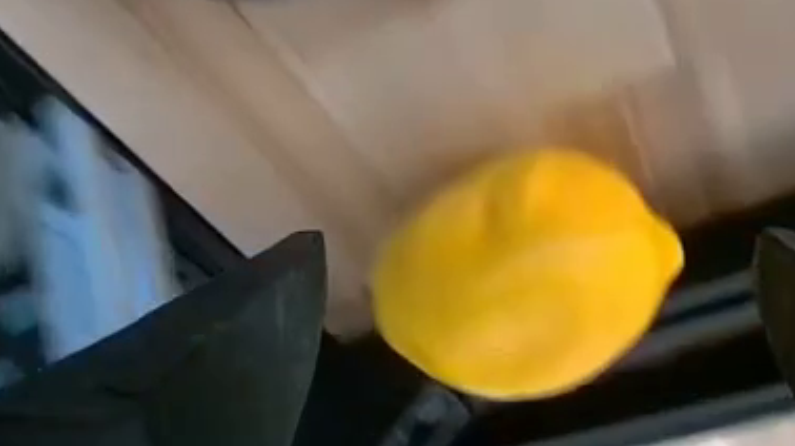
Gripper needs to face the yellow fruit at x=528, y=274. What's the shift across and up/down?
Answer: Left 2 mm and down 24 mm.
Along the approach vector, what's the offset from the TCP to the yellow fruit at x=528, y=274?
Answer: 36 mm.
